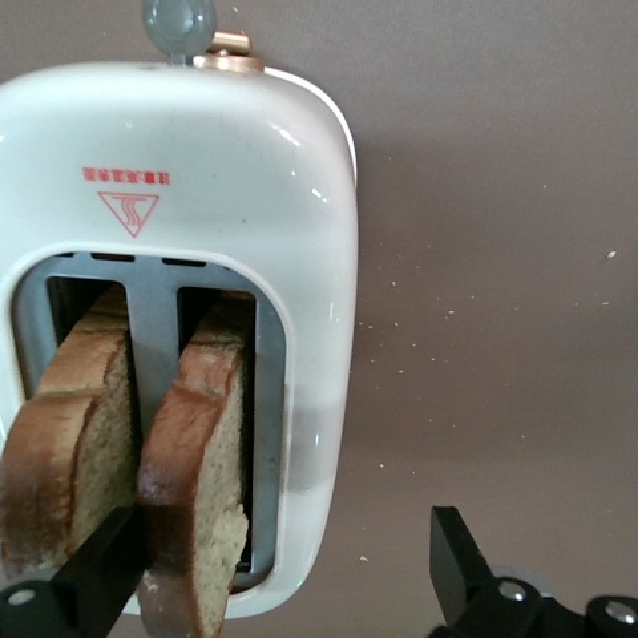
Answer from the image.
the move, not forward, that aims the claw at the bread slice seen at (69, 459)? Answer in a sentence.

That's 5.7 centimetres left and 2.9 centimetres up.

